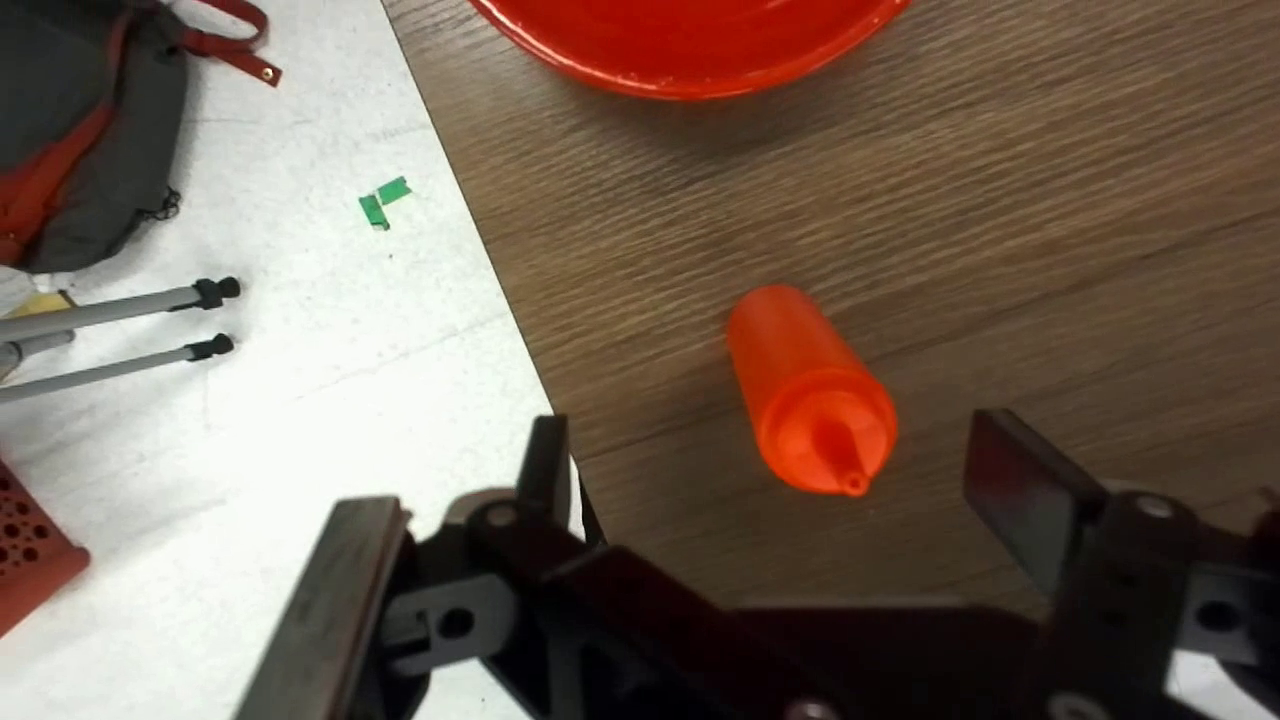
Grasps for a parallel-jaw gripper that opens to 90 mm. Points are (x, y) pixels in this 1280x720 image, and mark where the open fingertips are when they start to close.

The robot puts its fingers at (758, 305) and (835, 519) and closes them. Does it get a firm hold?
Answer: Yes

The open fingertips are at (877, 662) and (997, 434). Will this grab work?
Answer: No

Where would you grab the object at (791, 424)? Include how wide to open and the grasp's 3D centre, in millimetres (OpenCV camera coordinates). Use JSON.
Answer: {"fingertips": [[795, 283], [831, 529]], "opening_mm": 71, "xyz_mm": [46, 14, 195]}

